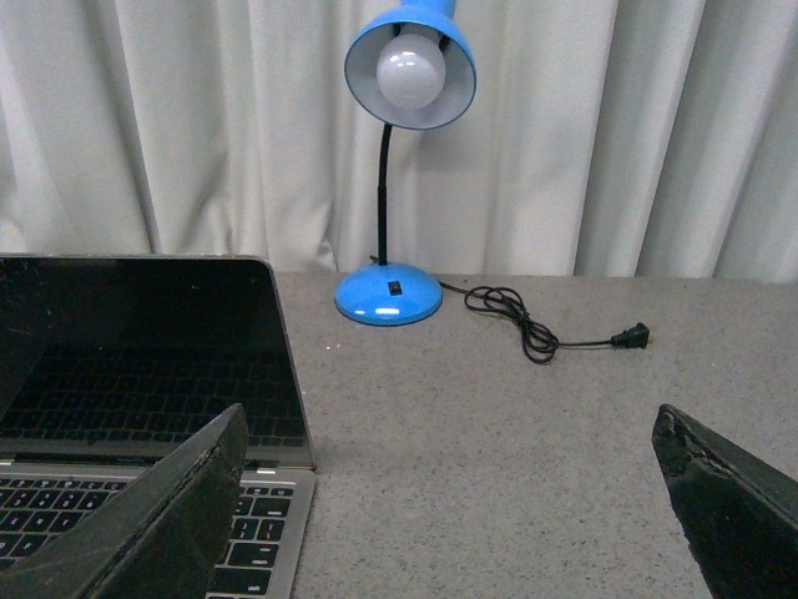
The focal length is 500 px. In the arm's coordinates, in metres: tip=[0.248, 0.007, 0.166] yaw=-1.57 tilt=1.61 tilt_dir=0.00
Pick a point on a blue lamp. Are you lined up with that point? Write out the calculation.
Blue lamp: pixel (405, 76)
Going straight down, the gripper lands: below the picture
Error right in the picture ≈ -0.003 m
Error up in the picture ≈ 0.377 m
Picture right, in the arm's axes = (cos(yaw), sin(yaw)) = (cos(-1.57), sin(-1.57)) = (0.001, -1.000)
Picture up, in the arm's axes = (-sin(yaw), cos(yaw)) = (1.000, 0.001)
Move = error right × picture right + error up × picture up = -0.003 × (0.001, -1.000) + 0.377 × (1.000, 0.001) = (0.377, 0.003) m
Goal = tip + move = (0.248, 0.007) + (0.377, 0.003) = (0.625, 0.010) m
Distance to move = √(0.377² + 0.003²) = 0.377 m
Lined up (within 0.02 m)? 0.377 ≥ 0.02, so no
